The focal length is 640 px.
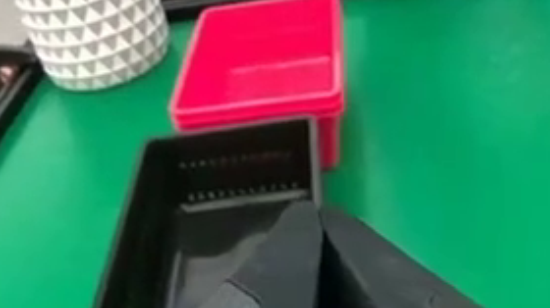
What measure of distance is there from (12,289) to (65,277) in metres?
0.037

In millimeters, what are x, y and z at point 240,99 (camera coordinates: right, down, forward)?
(-28, -44, 510)

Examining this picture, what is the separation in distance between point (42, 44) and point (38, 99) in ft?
0.200

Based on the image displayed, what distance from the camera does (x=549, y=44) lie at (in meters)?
0.528

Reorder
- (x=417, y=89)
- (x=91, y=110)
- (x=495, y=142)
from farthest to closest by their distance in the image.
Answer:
(x=91, y=110)
(x=417, y=89)
(x=495, y=142)

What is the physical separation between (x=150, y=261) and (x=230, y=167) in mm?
81

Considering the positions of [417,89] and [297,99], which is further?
[417,89]

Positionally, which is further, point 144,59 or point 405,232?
point 144,59

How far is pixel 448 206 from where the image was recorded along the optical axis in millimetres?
406

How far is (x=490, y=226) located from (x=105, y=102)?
0.364 meters

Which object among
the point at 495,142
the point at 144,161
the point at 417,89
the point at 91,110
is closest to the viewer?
the point at 144,161

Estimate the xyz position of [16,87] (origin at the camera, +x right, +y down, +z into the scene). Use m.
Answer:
(-0.254, -0.066, 0.615)

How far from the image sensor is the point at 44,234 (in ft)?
1.501

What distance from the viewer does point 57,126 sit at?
57.0cm

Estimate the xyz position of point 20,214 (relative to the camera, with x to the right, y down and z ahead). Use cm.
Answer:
(-19.4, 4.6, 47.9)

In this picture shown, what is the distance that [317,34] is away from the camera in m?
0.522

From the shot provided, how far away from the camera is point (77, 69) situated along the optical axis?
58.7 cm

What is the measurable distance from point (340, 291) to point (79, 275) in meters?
0.365

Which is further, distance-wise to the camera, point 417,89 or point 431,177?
point 417,89

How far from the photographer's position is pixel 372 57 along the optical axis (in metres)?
0.562

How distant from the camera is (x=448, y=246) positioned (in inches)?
15.02

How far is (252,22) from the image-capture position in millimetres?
523

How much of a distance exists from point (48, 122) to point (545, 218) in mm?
424
